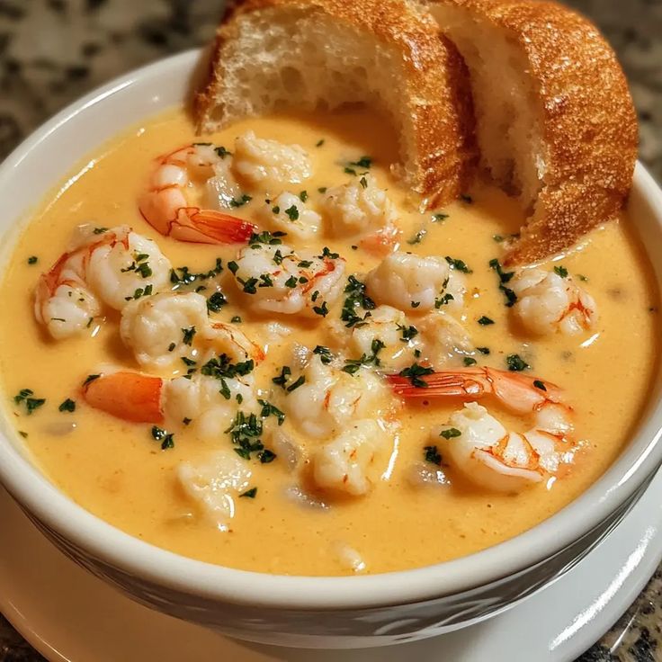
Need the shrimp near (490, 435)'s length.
around 45 millimetres

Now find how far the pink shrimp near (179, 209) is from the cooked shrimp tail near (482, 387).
around 98 millimetres

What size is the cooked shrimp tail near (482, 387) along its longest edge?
around 41 millimetres

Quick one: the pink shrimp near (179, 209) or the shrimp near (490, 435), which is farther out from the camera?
the pink shrimp

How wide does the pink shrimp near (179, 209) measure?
around 25 millimetres

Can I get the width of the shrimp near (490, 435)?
around 27 millimetres

